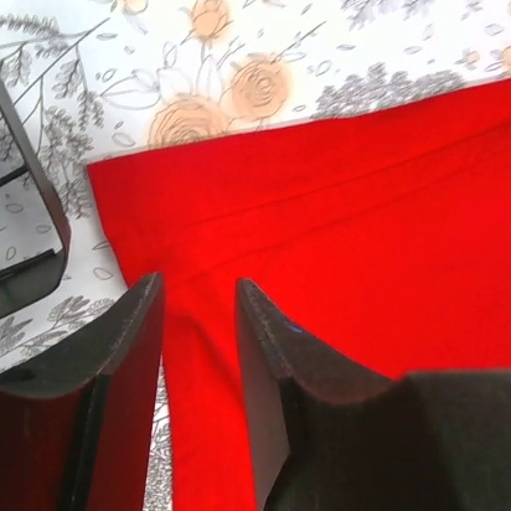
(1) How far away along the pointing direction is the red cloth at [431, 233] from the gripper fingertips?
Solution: ~85 millimeters.
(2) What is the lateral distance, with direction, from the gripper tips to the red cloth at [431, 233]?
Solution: Right 125 millimeters.
